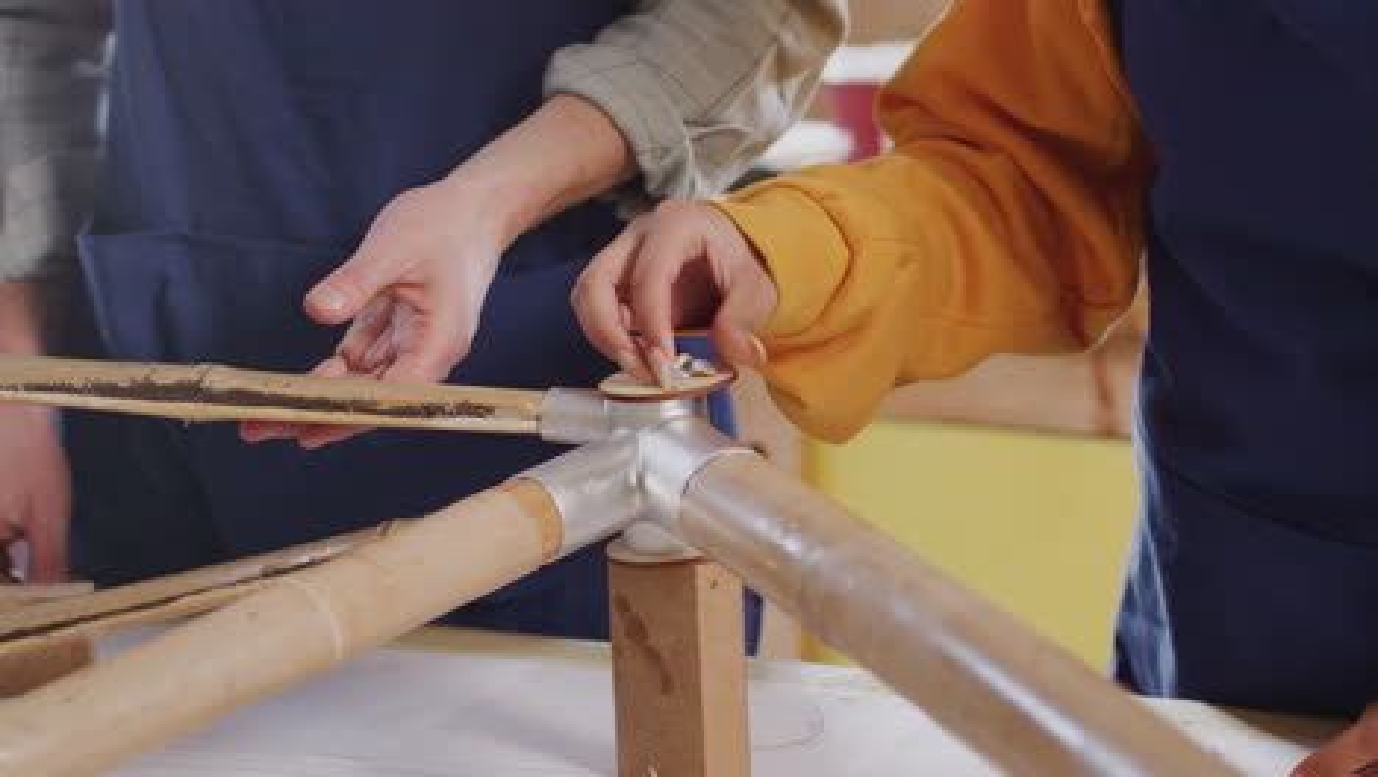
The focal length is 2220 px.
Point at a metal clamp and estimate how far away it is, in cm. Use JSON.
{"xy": [625, 466], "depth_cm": 100.7}
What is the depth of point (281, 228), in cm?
134.6
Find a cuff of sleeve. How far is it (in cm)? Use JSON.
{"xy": [631, 116], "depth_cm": 128.4}
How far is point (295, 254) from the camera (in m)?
1.338
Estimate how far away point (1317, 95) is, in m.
1.066
